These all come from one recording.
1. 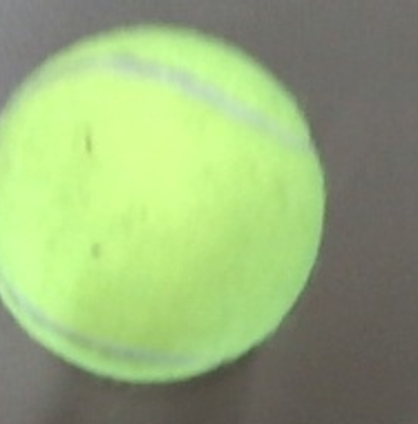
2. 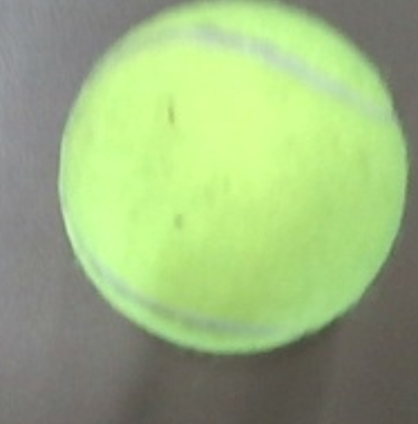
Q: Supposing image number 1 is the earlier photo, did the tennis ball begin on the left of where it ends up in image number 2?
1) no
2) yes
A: 2) yes
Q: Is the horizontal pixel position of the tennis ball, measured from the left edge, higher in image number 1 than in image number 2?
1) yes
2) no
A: 2) no
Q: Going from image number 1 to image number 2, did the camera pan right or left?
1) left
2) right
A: 1) left
